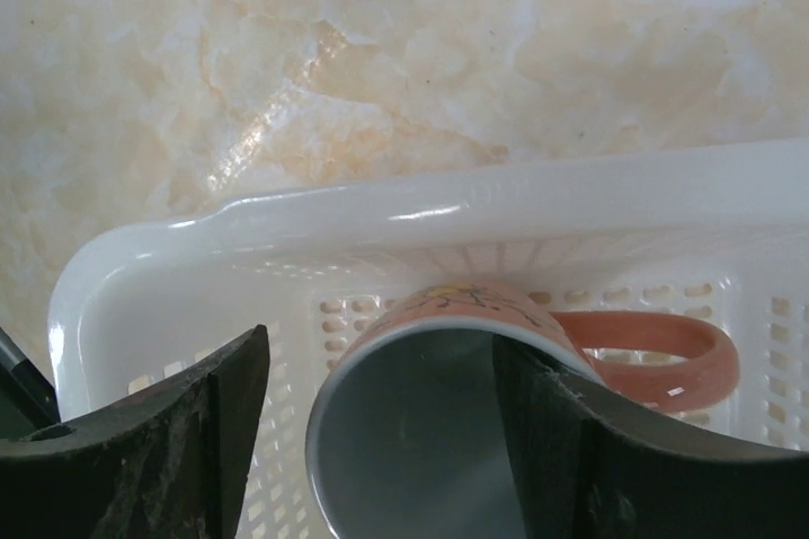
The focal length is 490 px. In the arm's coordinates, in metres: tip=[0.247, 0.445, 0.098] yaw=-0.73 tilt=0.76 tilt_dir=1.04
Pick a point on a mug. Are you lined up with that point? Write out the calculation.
Mug: at (408, 460)
Spot straight below the gripper: (380, 338)
Gap right in the picture ≈ 0.008 m
Gap up in the picture ≈ -0.043 m
Picture right, in the arm's axes = (cos(yaw), sin(yaw)) = (cos(-0.73), sin(-0.73)) = (0.745, -0.667)
Picture up, in the arm's axes = (-sin(yaw), cos(yaw)) = (0.667, 0.745)
Move = gap right × picture right + gap up × picture up = 0.008 × (0.745, -0.667) + (-0.043) × (0.667, 0.745) = (-0.023, -0.037) m
Goal = tip + move = (0.247, 0.445) + (-0.023, -0.037) = (0.224, 0.408) m
Distance to move = √((-0.023)² + (-0.037)²) = 0.044 m
Lined up (within 0.02 m)? 0.044 ≥ 0.02, so no
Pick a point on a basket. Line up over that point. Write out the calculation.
Basket: at (616, 231)
Spot straight below the gripper: (380, 338)
Gap right in the picture ≈ 0.059 m
Gap up in the picture ≈ 0.034 m
Picture right, in the arm's axes = (cos(yaw), sin(yaw)) = (cos(-0.73), sin(-0.73)) = (0.745, -0.667)
Picture up, in the arm's axes = (-sin(yaw), cos(yaw)) = (0.667, 0.745)
Move = gap right × picture right + gap up × picture up = 0.059 × (0.745, -0.667) + 0.034 × (0.667, 0.745) = (0.067, -0.014) m
Goal = tip + move = (0.247, 0.445) + (0.067, -0.014) = (0.314, 0.431) m
Distance to move = √(0.067² + (-0.014)²) = 0.068 m
Lined up before the move (within 0.02 m)? 0.068 ≥ 0.02, so no
